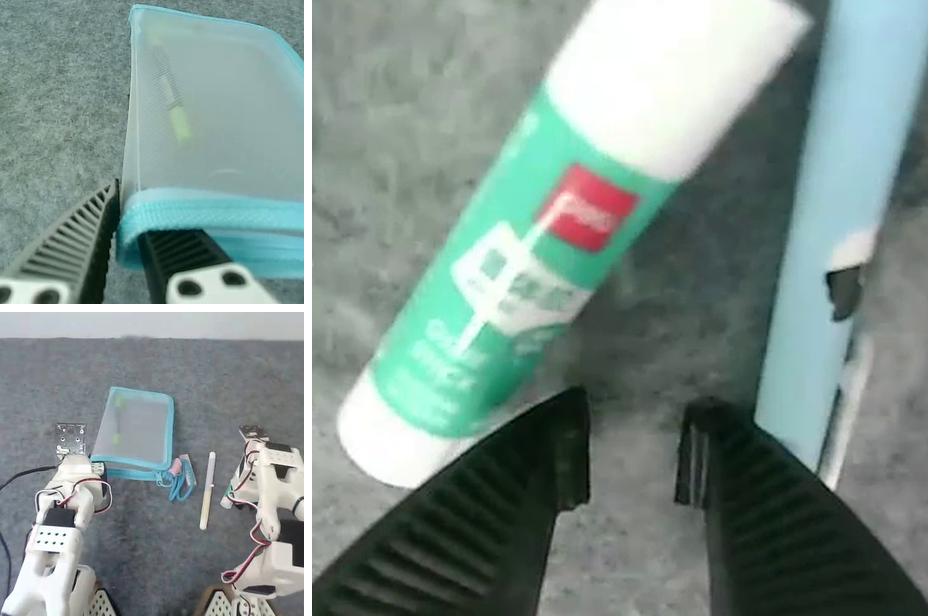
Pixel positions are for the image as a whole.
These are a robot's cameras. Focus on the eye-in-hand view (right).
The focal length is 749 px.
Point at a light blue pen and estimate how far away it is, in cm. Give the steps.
Location: (859, 180)
Endpoints: (799, 169), (890, 190)
Apparent size = √((890 − 799)² + (190 − 169)²) = 93 px
Real size ≈ 1.1 cm
Depth = focal length × real size / apparent size = 749 × 1.1 / 93 = 8.9 cm
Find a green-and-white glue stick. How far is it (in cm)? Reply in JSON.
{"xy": [575, 197], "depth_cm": 8.1}
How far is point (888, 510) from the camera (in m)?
0.125
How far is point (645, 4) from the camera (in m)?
0.071
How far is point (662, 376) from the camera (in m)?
0.113
